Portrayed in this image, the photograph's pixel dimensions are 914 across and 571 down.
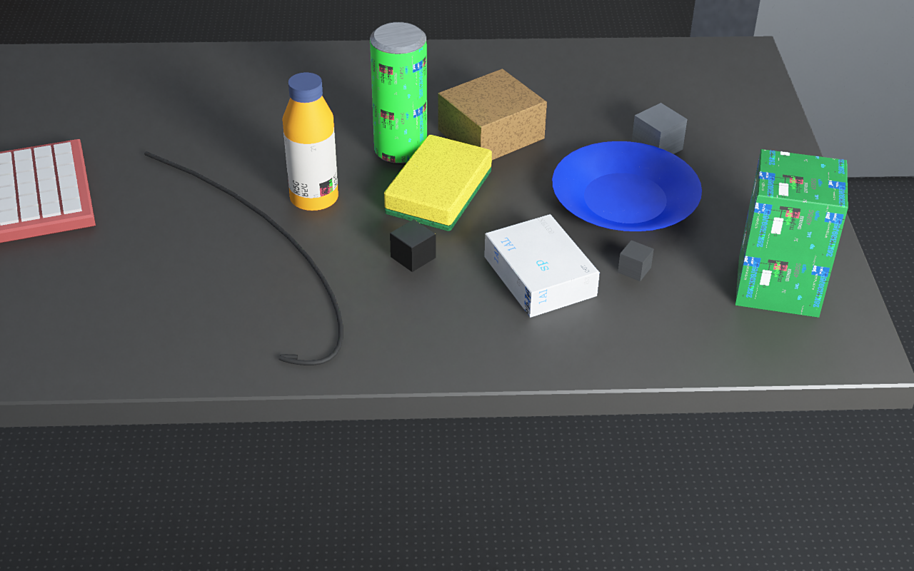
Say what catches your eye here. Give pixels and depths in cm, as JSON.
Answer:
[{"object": "box", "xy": [792, 232], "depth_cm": 108.6}, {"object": "block", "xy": [660, 128], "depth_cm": 128.8}]

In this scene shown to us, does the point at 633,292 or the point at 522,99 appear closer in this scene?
the point at 633,292

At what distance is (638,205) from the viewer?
1250mm

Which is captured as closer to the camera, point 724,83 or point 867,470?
point 724,83

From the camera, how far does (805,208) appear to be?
106.8cm

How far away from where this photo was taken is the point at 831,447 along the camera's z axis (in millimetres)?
1864

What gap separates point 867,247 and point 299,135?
1.311m

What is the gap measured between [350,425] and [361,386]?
0.827 metres

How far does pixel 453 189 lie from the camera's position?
122.9 centimetres

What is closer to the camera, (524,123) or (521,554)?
(524,123)

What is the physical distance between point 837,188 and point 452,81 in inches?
19.15

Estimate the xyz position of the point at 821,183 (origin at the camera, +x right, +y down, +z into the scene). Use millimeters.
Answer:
(301, -84, 1082)

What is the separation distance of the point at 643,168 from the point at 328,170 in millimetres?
309

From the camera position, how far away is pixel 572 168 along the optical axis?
1274mm

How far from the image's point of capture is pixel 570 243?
1166 mm

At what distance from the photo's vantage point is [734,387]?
107.5 centimetres

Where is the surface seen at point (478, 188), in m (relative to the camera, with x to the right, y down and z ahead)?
(0.020, -0.094, 1.268)

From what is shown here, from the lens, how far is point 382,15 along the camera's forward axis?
9.045 feet
